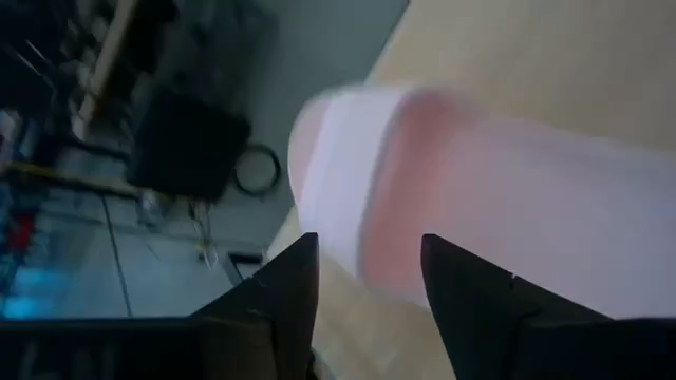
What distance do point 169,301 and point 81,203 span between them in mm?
2060

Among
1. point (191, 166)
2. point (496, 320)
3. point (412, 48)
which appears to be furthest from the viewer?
point (191, 166)

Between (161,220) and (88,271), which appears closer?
(161,220)

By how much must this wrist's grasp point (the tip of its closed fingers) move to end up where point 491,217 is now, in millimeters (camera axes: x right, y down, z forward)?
(63, -7, 55)

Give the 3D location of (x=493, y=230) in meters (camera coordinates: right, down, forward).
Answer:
(0.073, 0.018, 0.163)

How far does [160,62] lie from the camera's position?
2274mm

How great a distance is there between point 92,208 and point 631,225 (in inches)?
170.20

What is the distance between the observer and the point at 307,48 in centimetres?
198.1

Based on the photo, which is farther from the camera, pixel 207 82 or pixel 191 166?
pixel 207 82

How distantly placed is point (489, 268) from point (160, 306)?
2777 millimetres

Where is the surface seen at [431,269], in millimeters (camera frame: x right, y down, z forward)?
(26, 22, 96)

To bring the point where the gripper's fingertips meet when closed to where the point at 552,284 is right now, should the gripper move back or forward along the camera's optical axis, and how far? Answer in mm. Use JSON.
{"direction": "forward", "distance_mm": 37}

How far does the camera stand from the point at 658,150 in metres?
0.13

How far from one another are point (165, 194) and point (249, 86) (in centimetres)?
90.3

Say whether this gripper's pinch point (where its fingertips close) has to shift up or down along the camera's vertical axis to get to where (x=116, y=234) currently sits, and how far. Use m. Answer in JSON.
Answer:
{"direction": "down", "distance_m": 0.378}

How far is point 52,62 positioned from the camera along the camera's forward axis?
2.08 metres

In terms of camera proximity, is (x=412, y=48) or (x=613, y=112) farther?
(x=412, y=48)

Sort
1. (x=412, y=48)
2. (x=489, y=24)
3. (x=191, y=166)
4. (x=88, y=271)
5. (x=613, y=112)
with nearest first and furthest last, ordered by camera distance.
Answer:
(x=613, y=112), (x=489, y=24), (x=412, y=48), (x=191, y=166), (x=88, y=271)

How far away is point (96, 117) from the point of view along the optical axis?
200.0 centimetres

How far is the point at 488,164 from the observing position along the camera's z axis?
167 millimetres

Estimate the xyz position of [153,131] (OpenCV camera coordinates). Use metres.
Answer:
(-1.006, -0.333, 1.834)

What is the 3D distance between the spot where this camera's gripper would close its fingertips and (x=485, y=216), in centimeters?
8.3

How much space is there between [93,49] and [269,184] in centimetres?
139.4

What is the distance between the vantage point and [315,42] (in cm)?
194.8

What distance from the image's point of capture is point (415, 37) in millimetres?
220

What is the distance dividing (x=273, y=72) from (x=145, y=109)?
30.38 inches

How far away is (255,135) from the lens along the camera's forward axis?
6.991 feet
